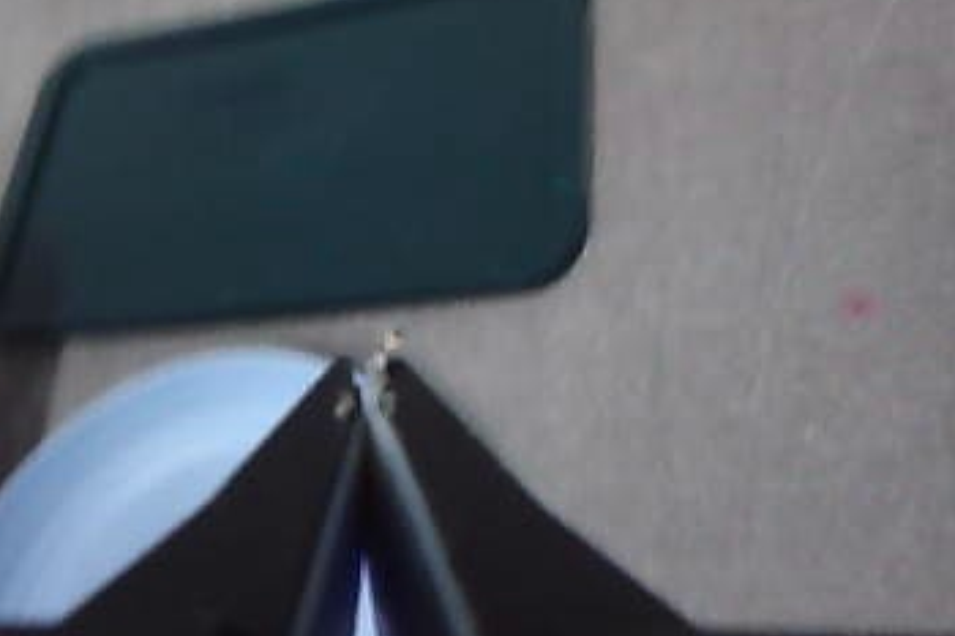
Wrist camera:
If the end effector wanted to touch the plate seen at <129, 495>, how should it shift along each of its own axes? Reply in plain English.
8.6 centimeters to the left, 20.4 centimeters down and 26.5 centimeters forward, relative to the hand.
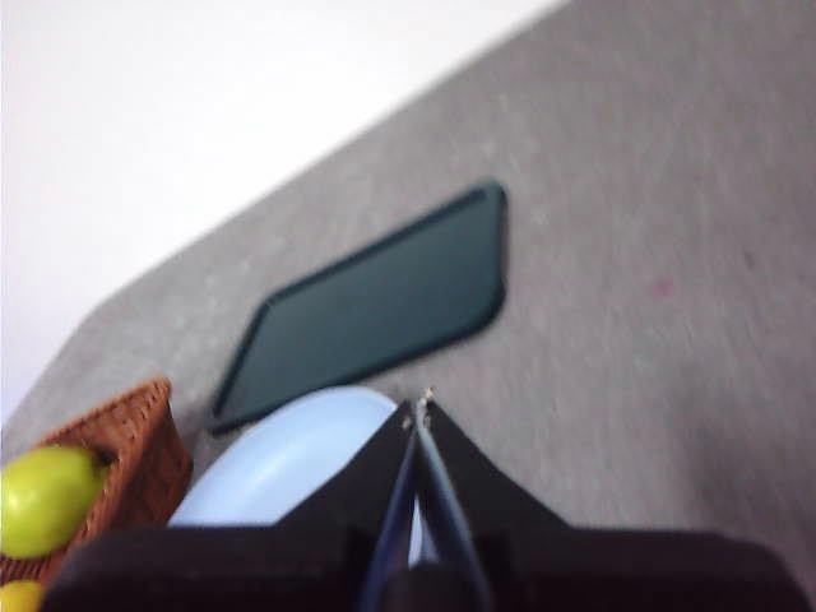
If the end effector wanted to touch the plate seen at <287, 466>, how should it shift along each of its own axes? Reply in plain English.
8.2 centimeters to the left, 15.1 centimeters down and 19.3 centimeters forward, relative to the hand.
